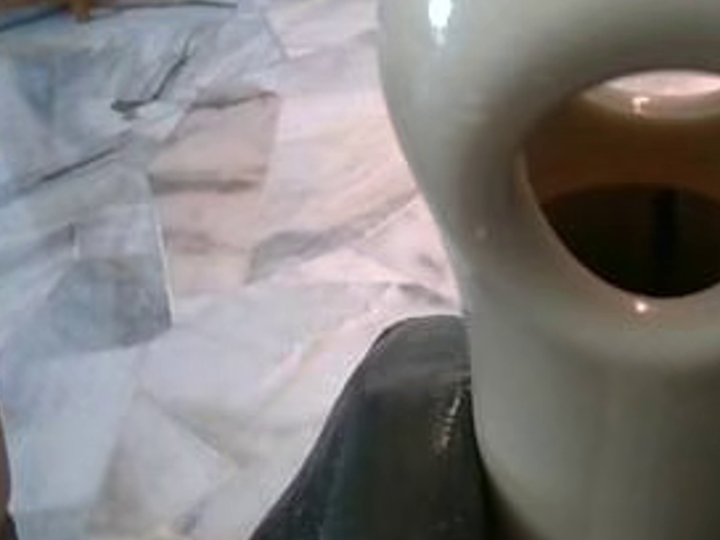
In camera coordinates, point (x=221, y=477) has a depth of one hundred eighteen centimetres.
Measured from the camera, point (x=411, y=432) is seven centimetres away.
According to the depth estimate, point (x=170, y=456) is one hundred twenty-two centimetres from the camera.
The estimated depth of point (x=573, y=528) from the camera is seven centimetres.
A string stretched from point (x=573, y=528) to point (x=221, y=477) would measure one hundred fourteen centimetres.
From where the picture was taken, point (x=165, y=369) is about one hundred thirty-five centimetres away.
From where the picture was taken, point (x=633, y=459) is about six centimetres away.
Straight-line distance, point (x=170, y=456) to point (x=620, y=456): one hundred nineteen centimetres.
